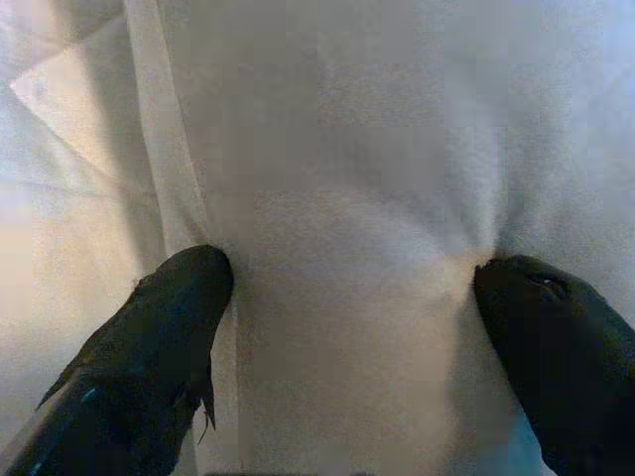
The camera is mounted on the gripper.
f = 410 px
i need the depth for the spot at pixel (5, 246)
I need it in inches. approximately 5.0 in
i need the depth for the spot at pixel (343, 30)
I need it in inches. approximately 3.2 in
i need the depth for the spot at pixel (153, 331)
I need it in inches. approximately 2.6 in
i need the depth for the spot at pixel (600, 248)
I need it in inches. approximately 3.6 in
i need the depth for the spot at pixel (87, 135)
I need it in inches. approximately 5.9 in
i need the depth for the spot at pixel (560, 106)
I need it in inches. approximately 3.3 in
